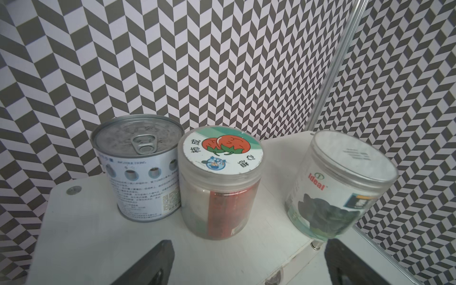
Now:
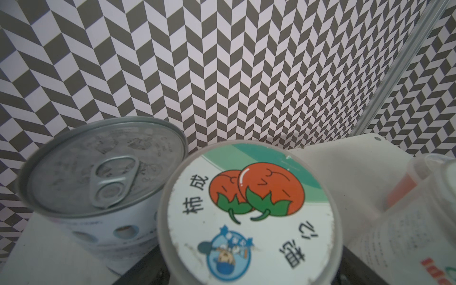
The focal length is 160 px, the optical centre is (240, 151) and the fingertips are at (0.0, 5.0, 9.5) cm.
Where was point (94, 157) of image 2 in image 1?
[128, 135]
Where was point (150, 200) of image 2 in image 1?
[170, 152]
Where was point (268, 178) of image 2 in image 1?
[232, 140]
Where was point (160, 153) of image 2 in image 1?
[168, 134]
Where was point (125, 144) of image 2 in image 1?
[144, 129]
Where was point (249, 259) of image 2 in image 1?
[224, 165]
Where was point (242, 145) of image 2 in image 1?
[217, 128]
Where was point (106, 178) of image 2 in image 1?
[141, 143]
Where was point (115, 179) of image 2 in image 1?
[147, 144]
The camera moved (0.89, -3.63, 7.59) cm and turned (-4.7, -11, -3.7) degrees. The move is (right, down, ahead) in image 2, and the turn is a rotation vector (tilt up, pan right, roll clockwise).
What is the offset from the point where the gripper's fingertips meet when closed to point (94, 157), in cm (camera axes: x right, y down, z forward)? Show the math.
Same point in image 1: (128, 135)
Lens distortion: small
Without the rotation = (128, 135) rotated by (4.7, 11, 3.7) degrees = (169, 118)
Shift in x = 169 - 94 = 75 px
Pixels from centre = 169 - 240 = -71 px
Depth = (focal length × move right - pixels from centre × move ahead) / shift = (160 × 0.89 - (-71) × 7.59) / 75 = (142.4 - (-538.89)) / 75 = 681.29 / 75 = 9.1 cm
Right of the camera = (x - centre x) × depth / focal length = (94 - 240) × 9.1 / 160 = -8.3 cm
Down from the camera = (y - centre y) × depth / focal length = (157 - 151) × 9.1 / 160 = 0.3 cm
From the fingertips = (right, down, depth) - fingertips = (-8.3, 0.3, 9.1) - (0.0, 5.0, 9.5) = (-8.3, -4.7, -0.4) cm
If I closed now, would that point be between the fingertips? no
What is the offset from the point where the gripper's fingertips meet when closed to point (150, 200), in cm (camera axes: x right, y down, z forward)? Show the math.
Same point in image 1: (170, 152)
Lens distortion: small
Without the rotation = (170, 152) rotated by (4.7, 11, 3.7) degrees = (204, 136)
Shift in y = 136 - 200 = -64 px
Pixels from centre = 136 - 151 = -15 px
Depth = (focal length × move down - pixels from centre × move ahead) / shift = (160 × (-3.63) - (-15) × 7.59) / (-64) = (-580.8 - (-113.85)) / (-64) = -466.95 / (-64) = 7.3 cm
Right of the camera = (x - centre x) × depth / focal length = (150 - 240) × 7.3 / 160 = -4.1 cm
Down from the camera = (y - centre y) × depth / focal length = (200 - 151) × 7.3 / 160 = 2.2 cm
From the fingertips = (right, down, depth) - fingertips = (-4.1, 2.2, 7.3) - (0.0, 5.0, 9.5) = (-4.1, -2.8, -2.2) cm
If I closed now, would that point be between the fingertips? no
